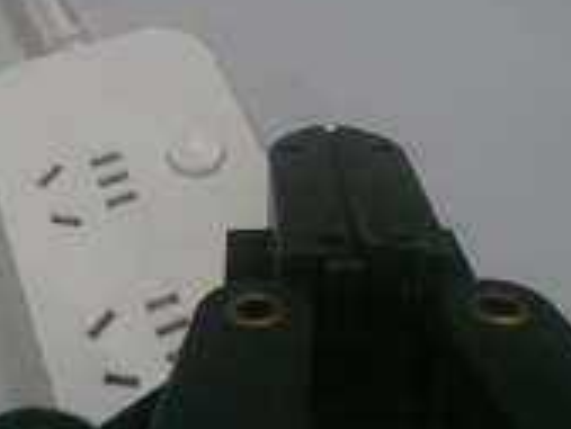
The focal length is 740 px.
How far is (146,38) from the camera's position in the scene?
0.206m

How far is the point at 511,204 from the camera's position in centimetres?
23.3

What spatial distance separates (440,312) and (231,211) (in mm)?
115

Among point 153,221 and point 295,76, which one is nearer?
point 153,221

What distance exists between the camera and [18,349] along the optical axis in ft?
0.630

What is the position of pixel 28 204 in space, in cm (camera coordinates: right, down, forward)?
(-6.3, -0.3, 17.8)

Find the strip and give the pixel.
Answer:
(109, 228)

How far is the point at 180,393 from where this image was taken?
6.2 centimetres

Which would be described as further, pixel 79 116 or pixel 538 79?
pixel 538 79

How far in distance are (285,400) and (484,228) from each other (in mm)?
177

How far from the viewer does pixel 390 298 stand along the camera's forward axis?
7.8 centimetres

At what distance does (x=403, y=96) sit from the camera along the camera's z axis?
9.78 inches

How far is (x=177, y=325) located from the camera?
168mm

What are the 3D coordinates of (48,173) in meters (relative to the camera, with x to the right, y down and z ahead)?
(-0.060, -0.010, 0.182)

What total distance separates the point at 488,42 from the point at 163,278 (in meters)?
0.157

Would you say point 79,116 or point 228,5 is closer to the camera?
point 79,116

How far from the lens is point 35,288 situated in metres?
0.168

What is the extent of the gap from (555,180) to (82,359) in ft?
0.516
